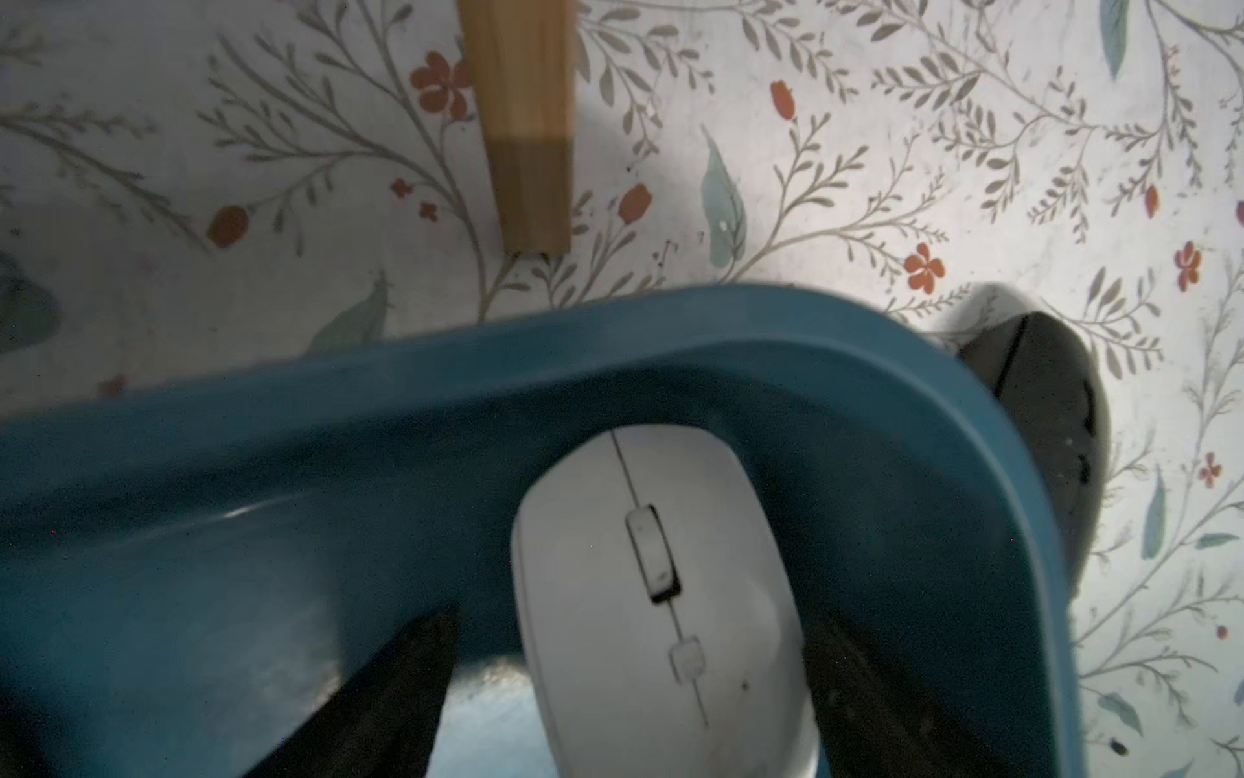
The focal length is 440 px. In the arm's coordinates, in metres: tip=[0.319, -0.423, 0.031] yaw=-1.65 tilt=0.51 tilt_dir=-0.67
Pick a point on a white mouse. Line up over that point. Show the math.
White mouse: at (658, 620)
Where the gripper would land: (621, 635)
Error right in the image: about 0.003 m
Error up in the image: about 0.010 m
Image right, in the arm's axes = (cos(yaw), sin(yaw)) = (cos(-1.65), sin(-1.65)) = (-0.079, -0.997)
Image up, in the arm's axes = (-sin(yaw), cos(yaw)) = (0.997, -0.079)
Move = error right * image right + error up * image up = 0.003 * (-0.079, -0.997) + 0.010 * (0.997, -0.079) = (0.010, -0.004) m
Goal = tip + move = (0.319, -0.423) + (0.010, -0.004) = (0.329, -0.427) m
Length of the move = sqrt(0.010^2 + (-0.004)^2) = 0.011 m
Lined up to begin with (within 0.02 m)? 0.011 < 0.02, so yes
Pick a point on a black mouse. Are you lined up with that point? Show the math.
Black mouse: at (1030, 358)
Where the gripper would land: (621, 635)
Error right in the image: about 0.115 m
Error up in the image: about 0.057 m
Image right, in the arm's axes = (cos(yaw), sin(yaw)) = (cos(-1.65), sin(-1.65)) = (-0.079, -0.997)
Image up, in the arm's axes = (-sin(yaw), cos(yaw)) = (0.997, -0.079)
Move = error right * image right + error up * image up = 0.115 * (-0.079, -0.997) + 0.057 * (0.997, -0.079) = (0.048, -0.119) m
Goal = tip + move = (0.319, -0.423) + (0.048, -0.119) = (0.367, -0.542) m
Length of the move = sqrt(0.048^2 + (-0.119)^2) = 0.128 m
Lined up (within 0.02 m)? 0.128 >= 0.02, so no
